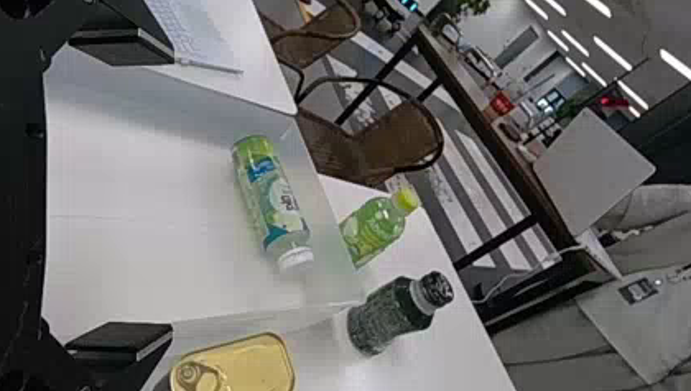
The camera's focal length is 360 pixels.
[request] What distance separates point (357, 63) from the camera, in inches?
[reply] 162.3 inches
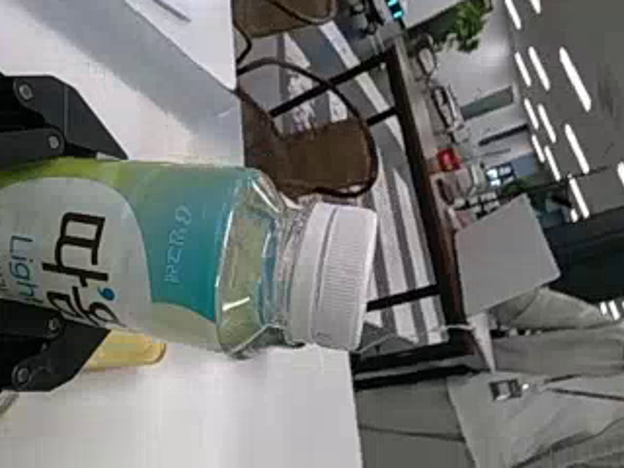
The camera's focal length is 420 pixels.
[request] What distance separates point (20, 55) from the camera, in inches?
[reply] 14.7 inches
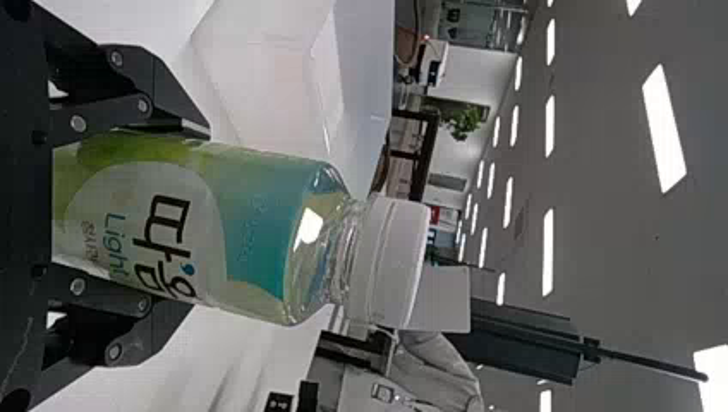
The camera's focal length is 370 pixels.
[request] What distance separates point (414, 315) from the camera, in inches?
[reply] 50.8 inches
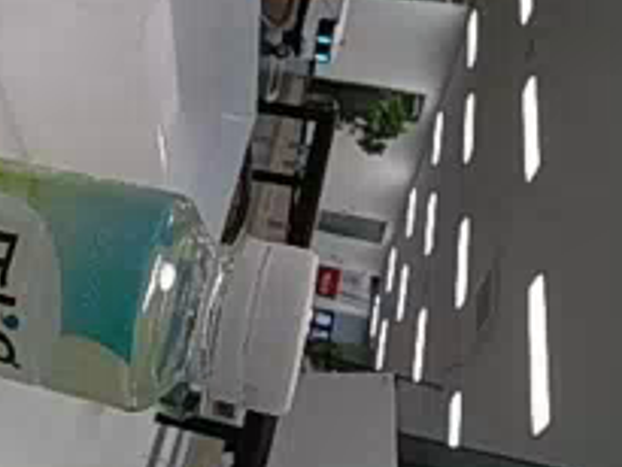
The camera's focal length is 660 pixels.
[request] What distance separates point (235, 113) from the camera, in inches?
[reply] 26.9 inches
